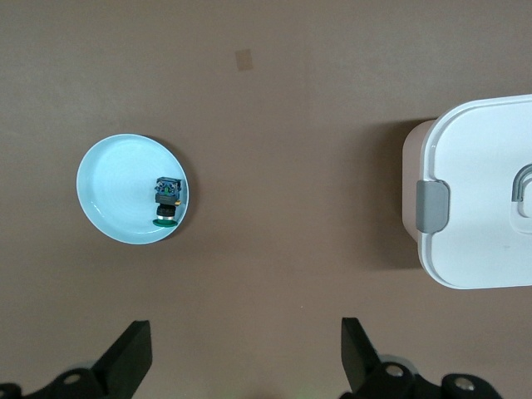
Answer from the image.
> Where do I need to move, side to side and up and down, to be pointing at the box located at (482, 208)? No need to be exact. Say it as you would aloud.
Right by twenty-seven centimetres, up by four centimetres
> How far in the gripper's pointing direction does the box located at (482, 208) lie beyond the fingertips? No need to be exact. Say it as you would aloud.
Twenty-two centimetres
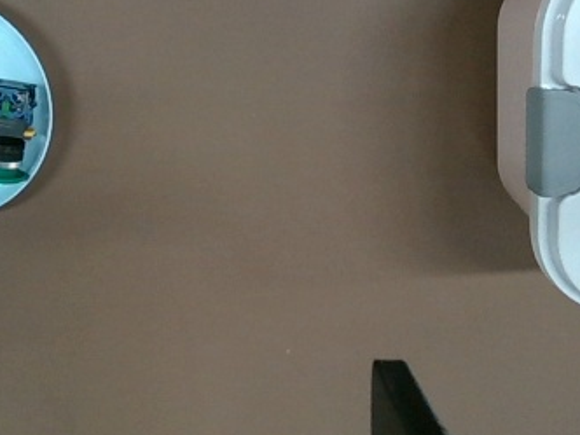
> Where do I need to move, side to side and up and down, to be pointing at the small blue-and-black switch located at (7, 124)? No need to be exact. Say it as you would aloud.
Left by fifteen centimetres, up by three centimetres
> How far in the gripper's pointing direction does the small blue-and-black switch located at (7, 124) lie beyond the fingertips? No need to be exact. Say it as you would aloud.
Thirty-six centimetres
